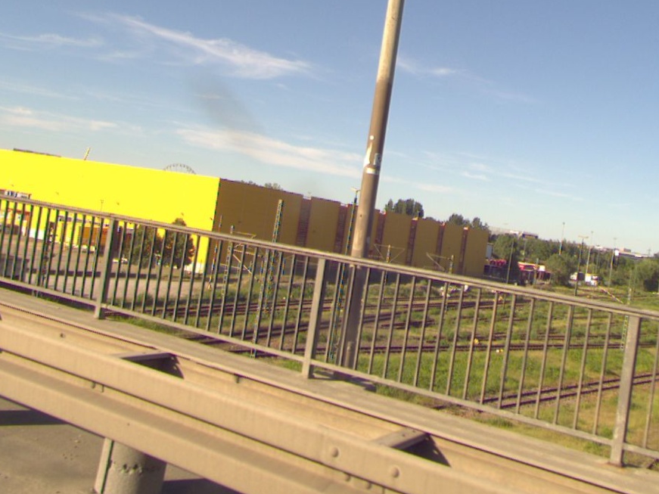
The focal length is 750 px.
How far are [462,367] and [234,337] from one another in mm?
18381

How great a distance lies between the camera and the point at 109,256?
7.42 meters

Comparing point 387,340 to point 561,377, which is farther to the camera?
point 387,340

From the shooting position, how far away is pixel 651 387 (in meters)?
65.4

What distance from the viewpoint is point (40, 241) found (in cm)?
818

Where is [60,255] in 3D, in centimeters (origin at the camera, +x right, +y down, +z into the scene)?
(-269, 7, 782)

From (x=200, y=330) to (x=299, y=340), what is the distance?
8001 millimetres

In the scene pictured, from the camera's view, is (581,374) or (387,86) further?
(581,374)

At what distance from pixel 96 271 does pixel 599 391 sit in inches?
2298

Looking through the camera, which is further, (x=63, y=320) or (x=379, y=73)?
(x=63, y=320)

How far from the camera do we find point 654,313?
458cm

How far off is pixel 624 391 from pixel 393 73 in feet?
199

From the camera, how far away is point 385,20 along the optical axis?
6.03 m

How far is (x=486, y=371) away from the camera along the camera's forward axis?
194 feet

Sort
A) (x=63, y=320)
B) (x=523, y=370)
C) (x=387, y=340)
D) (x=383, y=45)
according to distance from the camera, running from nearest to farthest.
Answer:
(x=383, y=45), (x=63, y=320), (x=523, y=370), (x=387, y=340)

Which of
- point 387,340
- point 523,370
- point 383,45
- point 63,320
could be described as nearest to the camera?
point 383,45

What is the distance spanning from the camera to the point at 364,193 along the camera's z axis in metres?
6.23

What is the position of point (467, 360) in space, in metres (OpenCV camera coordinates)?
(11.74, 9.15, 62.38)

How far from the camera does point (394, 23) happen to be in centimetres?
618

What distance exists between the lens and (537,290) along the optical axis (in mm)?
5064

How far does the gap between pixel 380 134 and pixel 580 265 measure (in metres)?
75.7

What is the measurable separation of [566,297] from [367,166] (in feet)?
6.70

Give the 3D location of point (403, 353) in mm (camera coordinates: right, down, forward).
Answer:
(6476, 8699, 63750)
